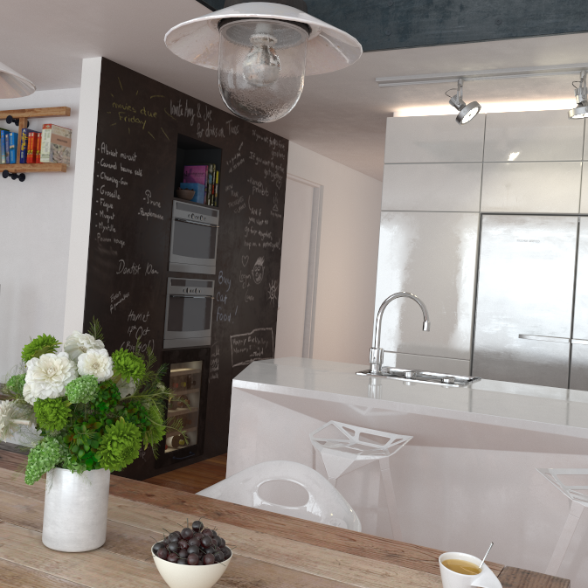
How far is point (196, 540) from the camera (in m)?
1.348
